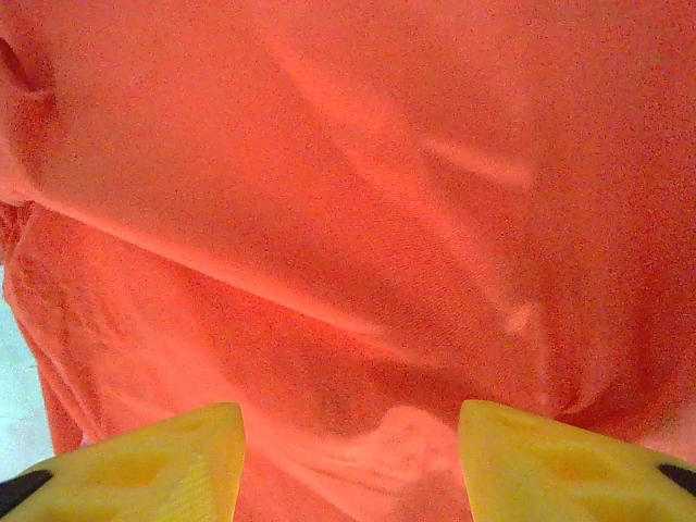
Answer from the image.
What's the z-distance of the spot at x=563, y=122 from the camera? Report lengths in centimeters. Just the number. 10.4
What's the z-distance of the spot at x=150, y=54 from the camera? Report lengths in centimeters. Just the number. 16.2
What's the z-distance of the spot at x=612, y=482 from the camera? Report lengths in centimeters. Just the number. 6.2
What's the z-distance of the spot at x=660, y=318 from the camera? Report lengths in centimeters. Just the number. 10.5
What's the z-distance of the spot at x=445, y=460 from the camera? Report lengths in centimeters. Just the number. 14.5
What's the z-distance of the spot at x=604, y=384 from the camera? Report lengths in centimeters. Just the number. 11.4
